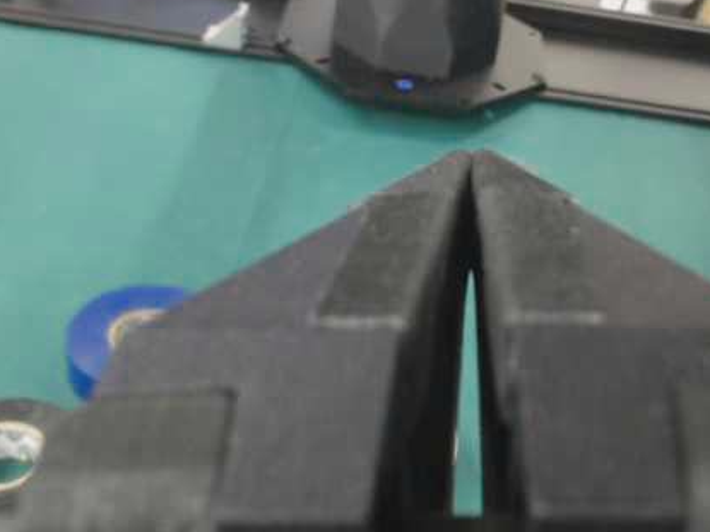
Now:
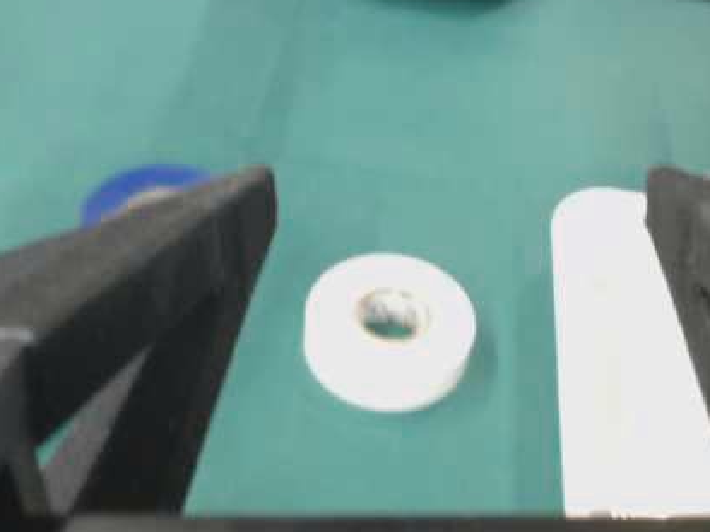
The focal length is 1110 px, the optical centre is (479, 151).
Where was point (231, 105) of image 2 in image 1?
[217, 227]
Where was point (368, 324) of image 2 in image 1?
hidden
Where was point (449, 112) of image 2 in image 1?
hidden
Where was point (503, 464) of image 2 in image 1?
out of view
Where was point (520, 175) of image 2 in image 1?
hidden
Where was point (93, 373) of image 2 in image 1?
on the gripper
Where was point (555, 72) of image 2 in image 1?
hidden
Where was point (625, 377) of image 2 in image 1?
hidden
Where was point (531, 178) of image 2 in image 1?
hidden
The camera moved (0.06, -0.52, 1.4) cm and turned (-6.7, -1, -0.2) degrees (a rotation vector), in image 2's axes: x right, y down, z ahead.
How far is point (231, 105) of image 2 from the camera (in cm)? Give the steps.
Match in image 1: (217, 227)
Lens distortion: small
Corrected for the turn = (217, 227) rotated by (6.7, 1, 0.2) degrees = (238, 96)
Parallax in y = 96 - 105 = -9 px, too small to triangulate
Depth ~ 62.4 cm
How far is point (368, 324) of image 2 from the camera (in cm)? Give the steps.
Match in image 1: hidden, so can't triangulate
Depth ~ 50.5 cm
